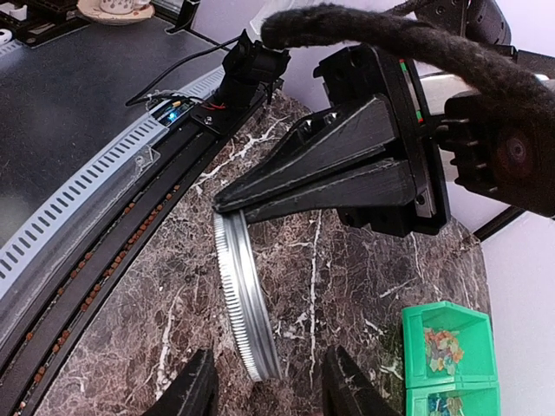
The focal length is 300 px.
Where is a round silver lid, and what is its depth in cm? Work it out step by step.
Position in the image: (247, 311)
Edge pixels: (226, 300), (262, 292)
Span in the image = √((262 − 226)² + (300 − 292)²) = 37 px
Physical span ≈ 1.2 cm
Depth = focal length × physical span ÷ span in the image = 300 × 1.2 ÷ 37 = 9.7 cm
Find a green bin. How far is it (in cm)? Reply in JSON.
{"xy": [477, 367], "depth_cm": 36.0}
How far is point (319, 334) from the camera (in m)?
0.34
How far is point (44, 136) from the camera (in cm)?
31.1
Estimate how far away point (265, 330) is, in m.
0.09
